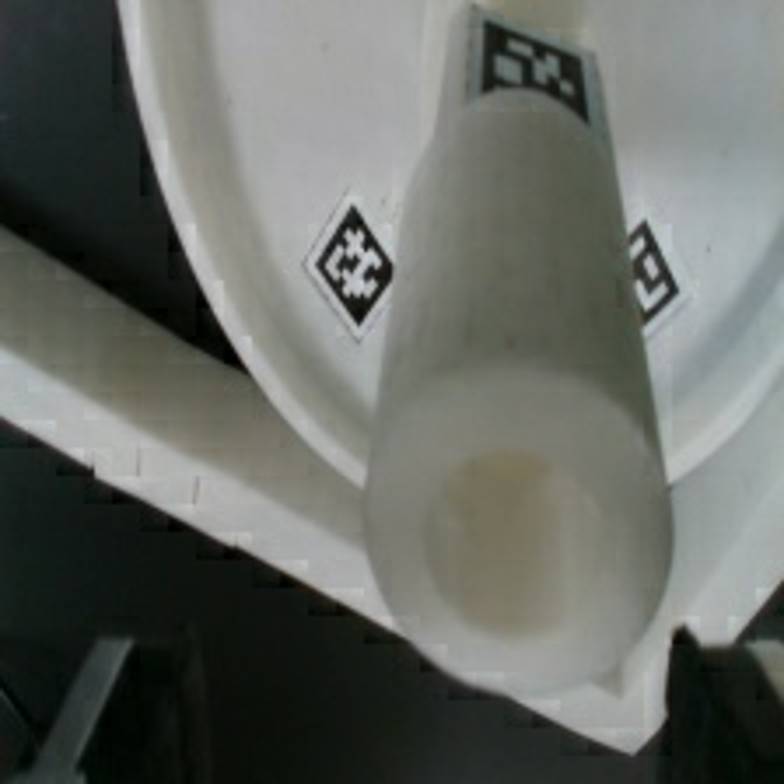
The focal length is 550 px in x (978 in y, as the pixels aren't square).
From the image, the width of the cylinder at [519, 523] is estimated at 36 mm.
